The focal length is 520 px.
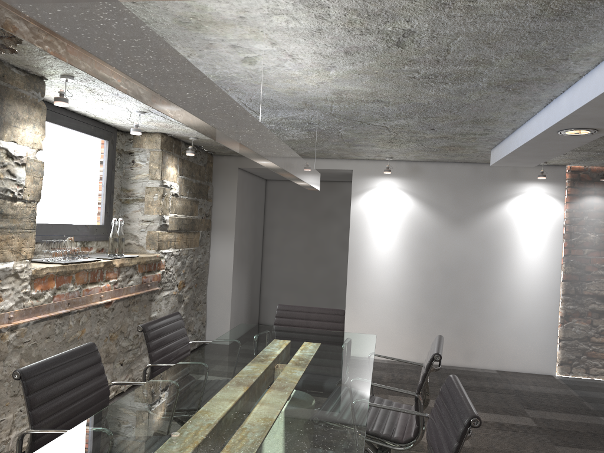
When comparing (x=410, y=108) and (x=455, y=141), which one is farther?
(x=455, y=141)

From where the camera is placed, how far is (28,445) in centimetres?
178

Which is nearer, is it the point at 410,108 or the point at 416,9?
the point at 416,9

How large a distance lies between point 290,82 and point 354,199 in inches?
118

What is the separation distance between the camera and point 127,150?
466 cm

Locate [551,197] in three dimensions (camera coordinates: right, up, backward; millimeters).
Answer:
(2557, 300, -5367)

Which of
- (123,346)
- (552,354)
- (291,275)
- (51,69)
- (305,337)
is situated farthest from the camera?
(291,275)

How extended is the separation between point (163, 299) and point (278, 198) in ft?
9.31

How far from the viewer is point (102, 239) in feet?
14.3

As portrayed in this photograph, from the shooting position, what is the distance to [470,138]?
4126 millimetres

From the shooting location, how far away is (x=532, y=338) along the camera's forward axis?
5.38 metres

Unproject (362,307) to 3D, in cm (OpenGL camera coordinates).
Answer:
(66, -87, -567)

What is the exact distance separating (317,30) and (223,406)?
1473 millimetres

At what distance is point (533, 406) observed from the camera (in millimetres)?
4332

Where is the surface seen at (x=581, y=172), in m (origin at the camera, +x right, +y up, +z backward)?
(2.62, 0.51, -4.91)

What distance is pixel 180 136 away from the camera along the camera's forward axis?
4.78m

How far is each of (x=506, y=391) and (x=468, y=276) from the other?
124 cm

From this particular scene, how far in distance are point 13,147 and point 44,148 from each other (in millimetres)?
887

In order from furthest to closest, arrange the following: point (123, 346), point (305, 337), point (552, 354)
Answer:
point (552, 354)
point (123, 346)
point (305, 337)

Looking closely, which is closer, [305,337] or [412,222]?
[305,337]

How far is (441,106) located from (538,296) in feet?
10.2

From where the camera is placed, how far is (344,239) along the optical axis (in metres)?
7.07

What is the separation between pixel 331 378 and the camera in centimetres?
234
